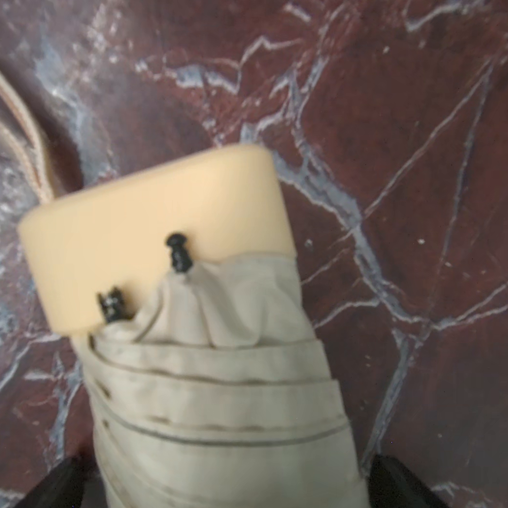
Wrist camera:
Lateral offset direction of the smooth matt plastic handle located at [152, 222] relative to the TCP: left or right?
Left

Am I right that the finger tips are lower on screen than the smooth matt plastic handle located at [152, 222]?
Yes

